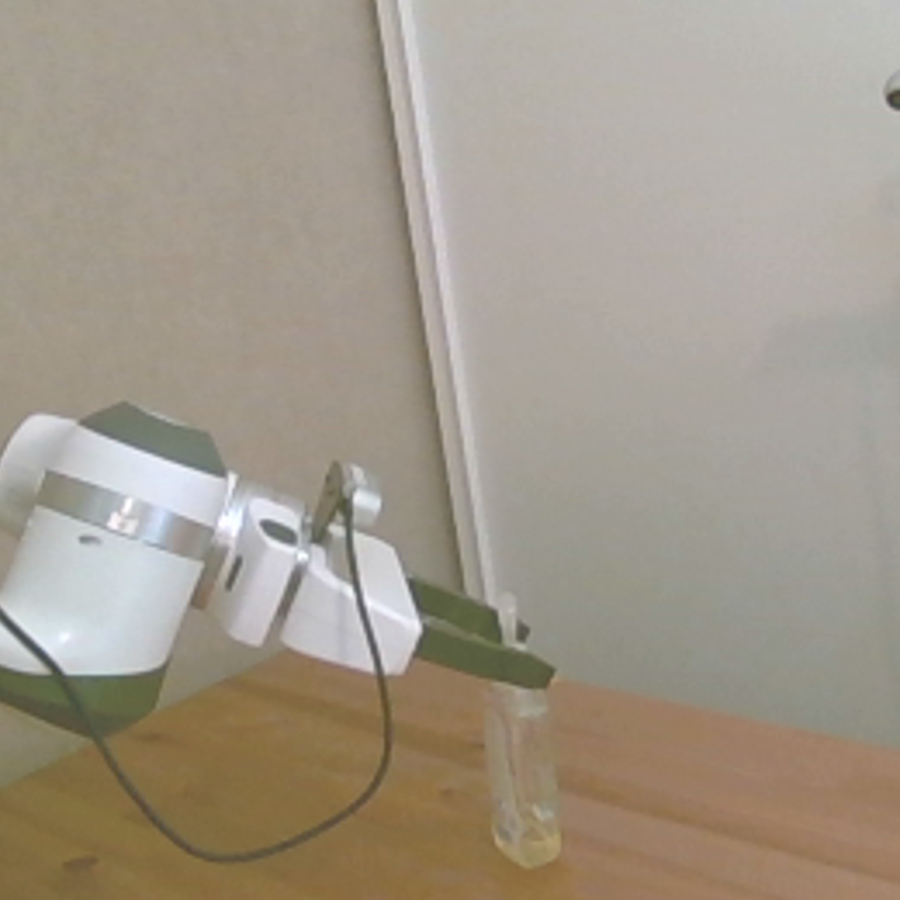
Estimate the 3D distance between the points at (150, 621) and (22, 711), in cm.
7.8
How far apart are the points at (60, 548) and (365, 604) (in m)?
0.17
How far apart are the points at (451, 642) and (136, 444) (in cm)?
23.0
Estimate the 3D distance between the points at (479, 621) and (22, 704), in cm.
33.4
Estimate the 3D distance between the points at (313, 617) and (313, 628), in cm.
0.6
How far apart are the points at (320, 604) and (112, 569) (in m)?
0.12
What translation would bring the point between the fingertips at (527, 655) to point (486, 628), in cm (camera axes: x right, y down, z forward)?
-2.9, -1.5, 3.3
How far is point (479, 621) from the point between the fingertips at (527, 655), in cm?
5.0
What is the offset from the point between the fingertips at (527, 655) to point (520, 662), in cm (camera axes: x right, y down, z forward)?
-0.4, -0.2, -5.3
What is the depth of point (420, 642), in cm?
82.5
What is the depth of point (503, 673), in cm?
85.2
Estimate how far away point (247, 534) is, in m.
0.81
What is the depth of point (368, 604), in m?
0.78
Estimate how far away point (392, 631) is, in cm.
78.4
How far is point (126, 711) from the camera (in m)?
0.72
